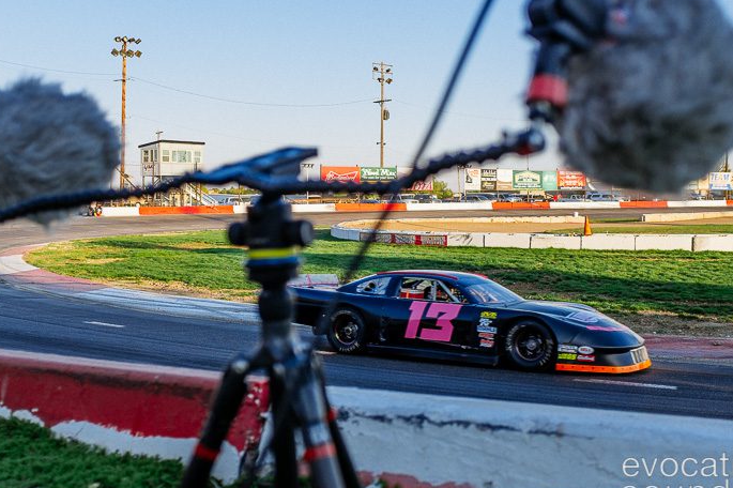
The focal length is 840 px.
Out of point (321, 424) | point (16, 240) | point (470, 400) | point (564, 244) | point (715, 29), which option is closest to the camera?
point (715, 29)

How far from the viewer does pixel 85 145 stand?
7.08 ft

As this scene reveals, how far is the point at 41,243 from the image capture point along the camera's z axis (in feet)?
110

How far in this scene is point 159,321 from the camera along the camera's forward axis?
569 inches

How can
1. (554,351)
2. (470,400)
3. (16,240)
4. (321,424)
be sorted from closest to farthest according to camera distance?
(321,424) < (470,400) < (554,351) < (16,240)

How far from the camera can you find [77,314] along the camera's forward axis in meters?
15.1

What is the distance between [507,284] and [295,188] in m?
17.3

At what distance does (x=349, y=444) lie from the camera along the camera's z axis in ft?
11.1

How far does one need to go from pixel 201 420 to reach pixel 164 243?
2950 cm

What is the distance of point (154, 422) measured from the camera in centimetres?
374

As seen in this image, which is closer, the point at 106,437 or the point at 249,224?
the point at 249,224

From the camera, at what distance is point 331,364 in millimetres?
10623

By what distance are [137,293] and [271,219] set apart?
17599 mm

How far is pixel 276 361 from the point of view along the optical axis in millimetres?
1833

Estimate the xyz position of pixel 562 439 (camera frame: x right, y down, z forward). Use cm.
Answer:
(70, 70, 304)

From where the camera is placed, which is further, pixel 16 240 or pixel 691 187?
pixel 16 240

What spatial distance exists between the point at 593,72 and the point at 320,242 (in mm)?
28738

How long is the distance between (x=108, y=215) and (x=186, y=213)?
5.13m

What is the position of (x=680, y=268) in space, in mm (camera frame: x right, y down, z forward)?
(7653, 588, 20877)

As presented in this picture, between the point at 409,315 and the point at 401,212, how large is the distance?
50.4 meters

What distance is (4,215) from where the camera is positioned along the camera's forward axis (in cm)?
205

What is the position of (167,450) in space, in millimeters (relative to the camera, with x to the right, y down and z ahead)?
(-879, 910, 3675)

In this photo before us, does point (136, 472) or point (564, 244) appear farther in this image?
point (564, 244)
